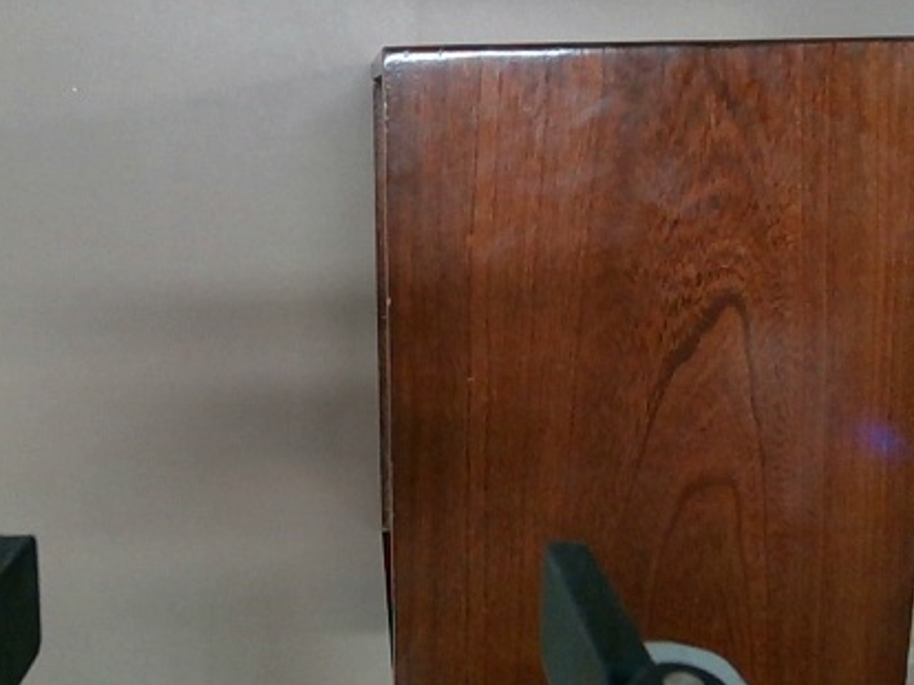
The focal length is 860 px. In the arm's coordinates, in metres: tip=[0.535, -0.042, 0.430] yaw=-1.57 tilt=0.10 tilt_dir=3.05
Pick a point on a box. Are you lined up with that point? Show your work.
Box: at (659, 363)
Going straight down, the gripper lands at: (337, 210)
Gap right in the image: about 0.152 m
Gap up in the image: about -0.041 m
Image right, in the arm's axes = (cos(yaw), sin(yaw)) = (cos(-1.57), sin(-1.57)) = (0.001, -1.000)
Image up, in the arm's axes = (-sin(yaw), cos(yaw)) = (1.000, 0.001)
Move = gap right * image right + gap up * image up = 0.152 * (0.001, -1.000) + (-0.041) * (1.000, 0.001) = (-0.041, -0.152) m
New position = tip + move = (0.535, -0.042) + (-0.041, -0.152) = (0.494, -0.194) m
Distance to move = sqrt((-0.041)^2 + (-0.152)^2) = 0.157 m
Lined up (within 0.02 m)? 0.157 >= 0.02, so no
